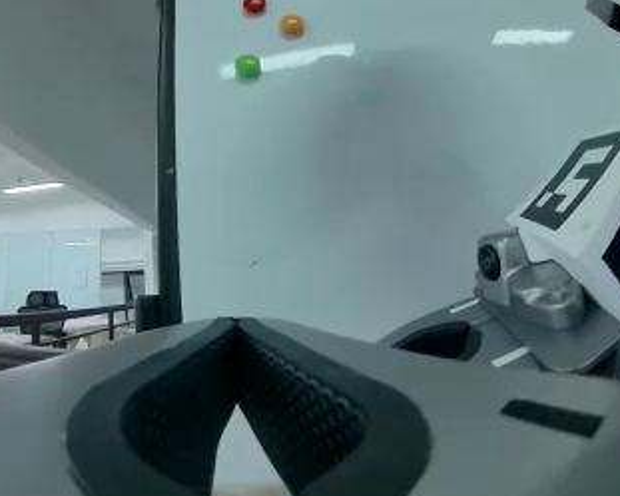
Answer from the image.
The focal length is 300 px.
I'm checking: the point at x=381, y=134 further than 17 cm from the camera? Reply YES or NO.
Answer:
YES.
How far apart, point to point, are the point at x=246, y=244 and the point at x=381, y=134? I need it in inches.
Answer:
6.5 in.
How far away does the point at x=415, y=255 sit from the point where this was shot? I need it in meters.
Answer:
0.270 m.
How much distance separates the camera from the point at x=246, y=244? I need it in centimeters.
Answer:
25.5 cm.
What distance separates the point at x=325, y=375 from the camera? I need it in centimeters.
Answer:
7.5 cm.
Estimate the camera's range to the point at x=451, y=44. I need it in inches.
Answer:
12.0 in.
